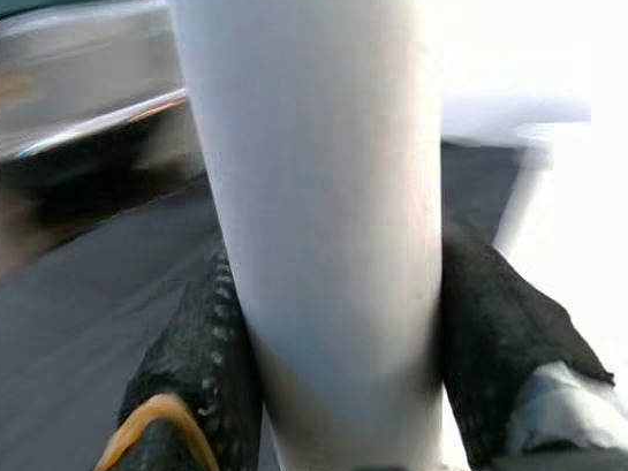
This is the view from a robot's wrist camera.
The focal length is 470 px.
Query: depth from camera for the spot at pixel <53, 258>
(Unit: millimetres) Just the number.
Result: 362
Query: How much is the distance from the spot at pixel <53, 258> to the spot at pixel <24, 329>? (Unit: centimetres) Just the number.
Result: 9.1
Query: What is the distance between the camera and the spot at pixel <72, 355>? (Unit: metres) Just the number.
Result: 0.262
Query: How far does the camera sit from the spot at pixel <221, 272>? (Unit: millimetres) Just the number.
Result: 74
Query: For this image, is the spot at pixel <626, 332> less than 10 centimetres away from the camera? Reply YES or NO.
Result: NO.
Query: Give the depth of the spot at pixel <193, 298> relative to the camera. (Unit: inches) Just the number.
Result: 2.8
